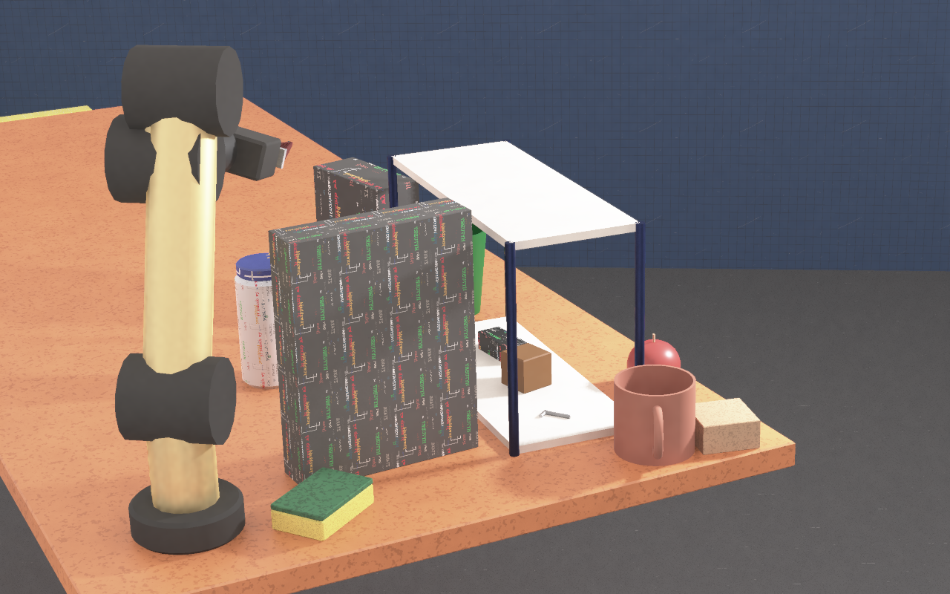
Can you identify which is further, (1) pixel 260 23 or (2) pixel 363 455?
(1) pixel 260 23

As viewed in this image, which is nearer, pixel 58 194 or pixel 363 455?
pixel 363 455

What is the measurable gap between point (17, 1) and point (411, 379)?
3688 mm

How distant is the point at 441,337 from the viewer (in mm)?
1957

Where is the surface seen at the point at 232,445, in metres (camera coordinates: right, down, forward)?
(-0.271, 0.166, 2.046)

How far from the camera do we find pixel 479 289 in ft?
7.88

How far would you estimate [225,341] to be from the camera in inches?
92.40

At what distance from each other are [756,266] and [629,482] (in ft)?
11.38

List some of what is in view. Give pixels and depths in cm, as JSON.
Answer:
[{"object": "mug", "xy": [654, 415], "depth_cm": 192.2}]

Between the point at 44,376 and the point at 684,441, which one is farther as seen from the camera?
the point at 44,376

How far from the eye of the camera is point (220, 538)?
1812 mm

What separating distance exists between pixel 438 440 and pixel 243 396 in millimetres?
299

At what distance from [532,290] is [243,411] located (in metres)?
0.52

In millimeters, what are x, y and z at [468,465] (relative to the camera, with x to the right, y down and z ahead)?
(-7, 183, 1979)

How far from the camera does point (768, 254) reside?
530.9cm

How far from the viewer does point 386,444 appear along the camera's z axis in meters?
1.96

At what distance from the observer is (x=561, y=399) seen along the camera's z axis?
211.7 centimetres

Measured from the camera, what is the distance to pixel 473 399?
2.00 meters
